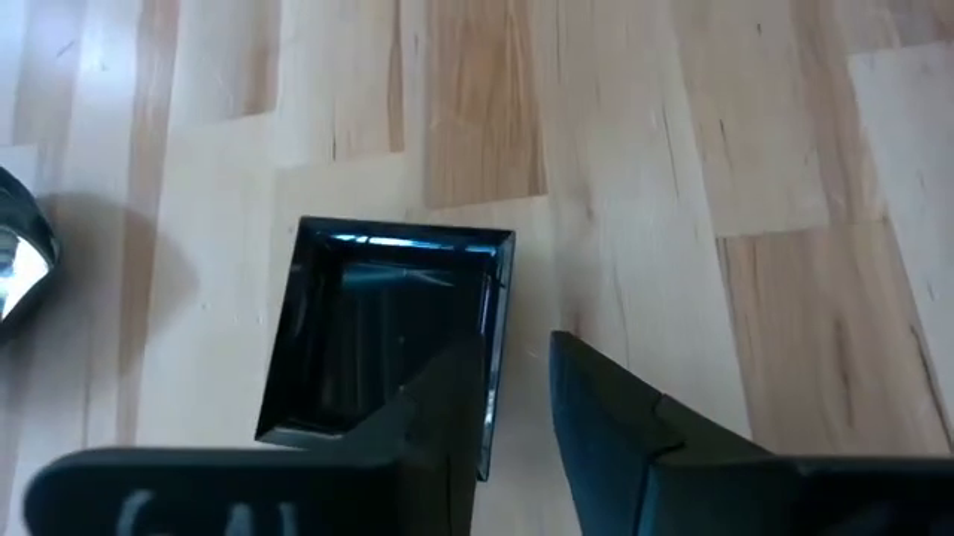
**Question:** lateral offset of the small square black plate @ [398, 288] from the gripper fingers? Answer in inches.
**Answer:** 1.3 in to the left.

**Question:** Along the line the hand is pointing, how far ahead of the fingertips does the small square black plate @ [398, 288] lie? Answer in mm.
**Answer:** It's 33 mm.

